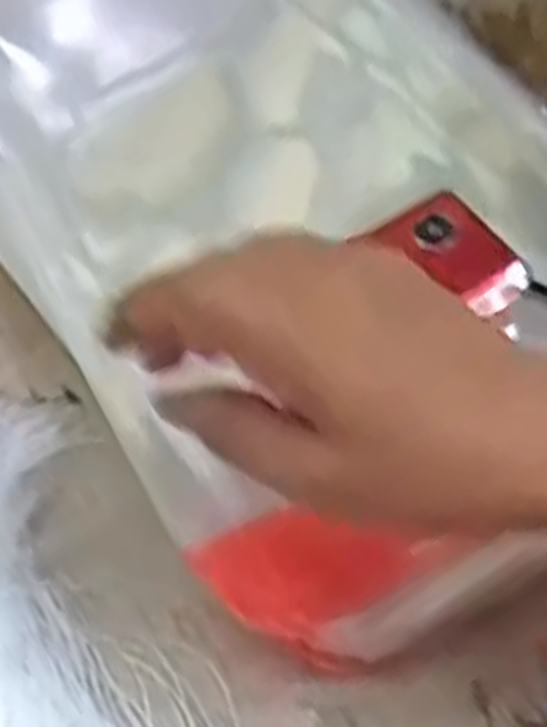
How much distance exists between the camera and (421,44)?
563mm

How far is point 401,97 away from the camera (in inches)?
22.22

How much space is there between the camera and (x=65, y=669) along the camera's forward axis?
390mm

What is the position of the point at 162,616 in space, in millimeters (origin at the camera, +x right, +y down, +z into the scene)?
(-41, 93, 407)

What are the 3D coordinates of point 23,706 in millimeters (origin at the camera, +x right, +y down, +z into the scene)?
(-87, 118, 378)

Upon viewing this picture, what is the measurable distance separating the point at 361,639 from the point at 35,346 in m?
0.194

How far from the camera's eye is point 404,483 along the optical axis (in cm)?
30.8

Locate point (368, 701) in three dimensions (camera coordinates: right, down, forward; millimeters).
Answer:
(34, 120, 391)

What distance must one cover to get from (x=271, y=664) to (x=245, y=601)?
3.4 centimetres

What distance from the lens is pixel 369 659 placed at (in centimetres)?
38.2

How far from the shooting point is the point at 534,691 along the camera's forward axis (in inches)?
15.54

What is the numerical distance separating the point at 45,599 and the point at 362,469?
0.158 m

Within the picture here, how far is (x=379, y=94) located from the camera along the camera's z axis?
57.1 centimetres

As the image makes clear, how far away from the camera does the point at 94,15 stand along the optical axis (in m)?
0.609

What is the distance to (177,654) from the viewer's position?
0.398 meters

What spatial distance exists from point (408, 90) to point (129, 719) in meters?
0.331
